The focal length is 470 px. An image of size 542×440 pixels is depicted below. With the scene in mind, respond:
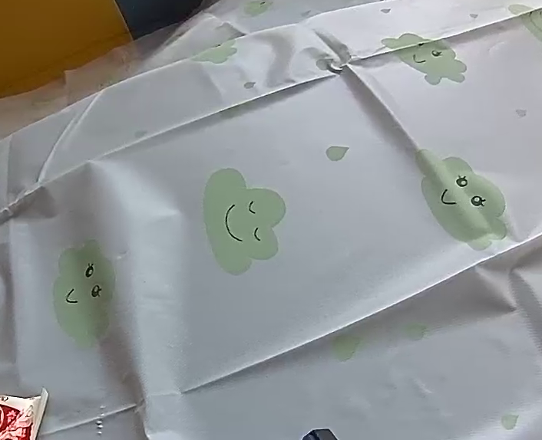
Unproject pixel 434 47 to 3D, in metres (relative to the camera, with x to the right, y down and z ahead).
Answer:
(0.127, -0.128, 0.320)

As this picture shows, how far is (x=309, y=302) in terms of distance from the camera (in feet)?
0.730

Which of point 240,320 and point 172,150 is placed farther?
point 172,150

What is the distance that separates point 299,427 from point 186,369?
60mm

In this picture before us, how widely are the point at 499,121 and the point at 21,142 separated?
35.0cm

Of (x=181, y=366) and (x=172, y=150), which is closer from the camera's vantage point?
(x=181, y=366)

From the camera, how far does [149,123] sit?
1.036ft

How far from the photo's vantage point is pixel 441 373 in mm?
192

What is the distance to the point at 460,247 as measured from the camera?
226mm

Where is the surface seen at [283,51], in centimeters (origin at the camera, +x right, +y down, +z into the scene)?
(1.5, -12.6, 34.1)

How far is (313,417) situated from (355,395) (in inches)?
0.80

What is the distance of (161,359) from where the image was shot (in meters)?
0.214

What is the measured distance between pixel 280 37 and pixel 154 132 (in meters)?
0.131

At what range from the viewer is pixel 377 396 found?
19.0cm

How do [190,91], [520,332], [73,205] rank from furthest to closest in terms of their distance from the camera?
[190,91] → [73,205] → [520,332]

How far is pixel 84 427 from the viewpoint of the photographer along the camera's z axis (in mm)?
197

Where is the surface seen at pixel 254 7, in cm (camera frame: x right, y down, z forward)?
(-0.6, -29.8, 61.7)

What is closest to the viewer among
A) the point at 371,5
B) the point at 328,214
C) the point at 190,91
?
the point at 328,214

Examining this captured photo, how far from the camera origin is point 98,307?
9.24 inches

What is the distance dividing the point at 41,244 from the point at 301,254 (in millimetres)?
159

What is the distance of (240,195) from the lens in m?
0.267

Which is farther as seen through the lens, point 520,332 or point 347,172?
point 347,172
